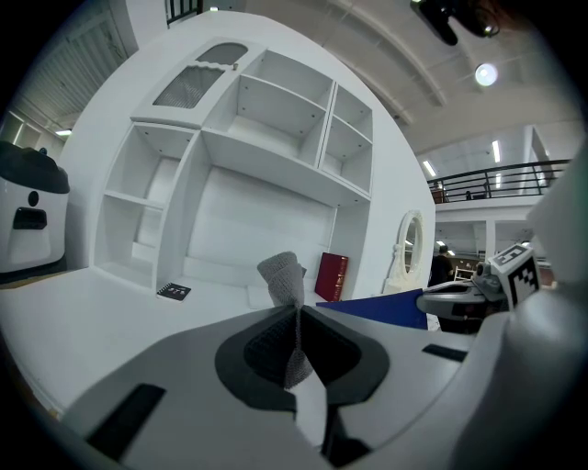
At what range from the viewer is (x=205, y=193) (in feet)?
1.799

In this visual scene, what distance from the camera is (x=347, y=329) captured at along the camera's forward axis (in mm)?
67

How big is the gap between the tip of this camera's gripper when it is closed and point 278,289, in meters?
0.024

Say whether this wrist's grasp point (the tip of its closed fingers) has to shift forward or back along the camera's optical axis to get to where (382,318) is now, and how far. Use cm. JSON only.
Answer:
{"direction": "forward", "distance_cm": 7.5}

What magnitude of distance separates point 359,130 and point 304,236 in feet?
2.411

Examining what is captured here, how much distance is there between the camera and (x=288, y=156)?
1.365ft

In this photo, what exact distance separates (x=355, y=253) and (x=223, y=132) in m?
0.672

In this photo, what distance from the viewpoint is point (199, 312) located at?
0.296m

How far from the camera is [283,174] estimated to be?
21.08 inches

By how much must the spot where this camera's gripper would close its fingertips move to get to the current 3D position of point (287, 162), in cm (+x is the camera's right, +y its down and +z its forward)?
(-3.9, -30.5, 33.3)

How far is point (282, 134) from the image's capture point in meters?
0.651

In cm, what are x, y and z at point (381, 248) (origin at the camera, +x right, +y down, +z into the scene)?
(67.1, 9.6, 98.8)

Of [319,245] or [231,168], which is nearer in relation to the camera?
[231,168]

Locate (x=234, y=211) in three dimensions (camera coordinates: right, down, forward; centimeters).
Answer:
(-28.1, -11.3, 60.1)

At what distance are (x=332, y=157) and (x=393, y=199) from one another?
710 millimetres

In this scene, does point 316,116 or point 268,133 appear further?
point 268,133

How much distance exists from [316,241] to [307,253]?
0.276 ft

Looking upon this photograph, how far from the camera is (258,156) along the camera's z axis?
43.3 cm

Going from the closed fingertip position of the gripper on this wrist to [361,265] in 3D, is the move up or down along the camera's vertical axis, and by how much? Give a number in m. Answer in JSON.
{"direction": "down", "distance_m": 0.072}

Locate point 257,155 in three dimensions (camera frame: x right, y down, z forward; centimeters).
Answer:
(-13.2, -27.7, 42.8)

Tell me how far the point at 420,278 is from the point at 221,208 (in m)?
1.940

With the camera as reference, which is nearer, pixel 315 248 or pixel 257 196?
pixel 257 196

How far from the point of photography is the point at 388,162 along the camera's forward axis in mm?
1029

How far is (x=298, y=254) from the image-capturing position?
71.6 centimetres

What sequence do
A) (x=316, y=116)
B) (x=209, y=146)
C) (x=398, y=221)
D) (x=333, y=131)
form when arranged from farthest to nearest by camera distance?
(x=398, y=221) > (x=333, y=131) > (x=316, y=116) > (x=209, y=146)

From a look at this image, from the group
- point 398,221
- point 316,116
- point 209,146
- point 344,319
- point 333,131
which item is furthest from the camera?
point 398,221

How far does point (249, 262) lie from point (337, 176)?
20.85 inches
